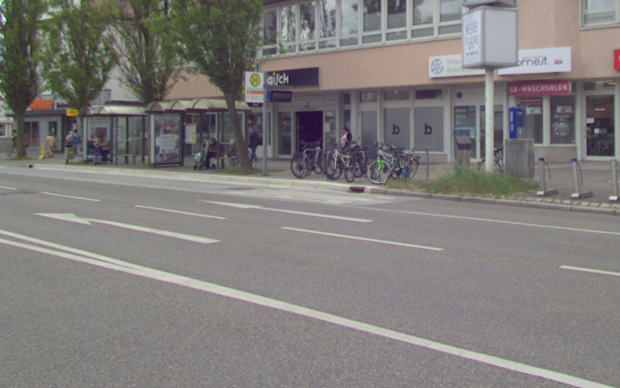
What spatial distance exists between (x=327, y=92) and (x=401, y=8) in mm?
5030

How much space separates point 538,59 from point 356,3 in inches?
374

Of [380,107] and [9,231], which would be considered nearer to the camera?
[9,231]

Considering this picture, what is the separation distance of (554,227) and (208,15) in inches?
661

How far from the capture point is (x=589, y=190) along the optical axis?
13.9 m

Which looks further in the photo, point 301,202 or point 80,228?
point 301,202

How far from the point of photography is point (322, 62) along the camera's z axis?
88.8ft

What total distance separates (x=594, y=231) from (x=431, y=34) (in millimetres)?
15389

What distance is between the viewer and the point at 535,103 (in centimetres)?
2162

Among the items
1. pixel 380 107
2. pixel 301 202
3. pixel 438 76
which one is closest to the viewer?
pixel 301 202

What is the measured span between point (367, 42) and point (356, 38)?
0.64 metres

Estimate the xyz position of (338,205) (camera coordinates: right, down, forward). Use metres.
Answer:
(0.60, 0.21, 13.45)

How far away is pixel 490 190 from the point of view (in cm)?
1422

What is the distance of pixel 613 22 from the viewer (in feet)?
64.0

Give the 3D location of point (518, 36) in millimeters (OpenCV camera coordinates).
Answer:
(4909, -3573, 14600)

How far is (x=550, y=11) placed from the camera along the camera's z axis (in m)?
20.2

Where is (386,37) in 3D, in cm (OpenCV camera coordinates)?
(302, -594, 2481)

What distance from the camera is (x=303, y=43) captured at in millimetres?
28144

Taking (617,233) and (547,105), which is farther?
(547,105)

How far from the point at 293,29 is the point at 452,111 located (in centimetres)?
956

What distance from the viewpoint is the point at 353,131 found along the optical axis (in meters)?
27.5

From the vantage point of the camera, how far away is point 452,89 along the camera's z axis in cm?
2387

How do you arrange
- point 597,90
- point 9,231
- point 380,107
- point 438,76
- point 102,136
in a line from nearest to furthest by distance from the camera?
point 9,231 → point 597,90 → point 438,76 → point 380,107 → point 102,136
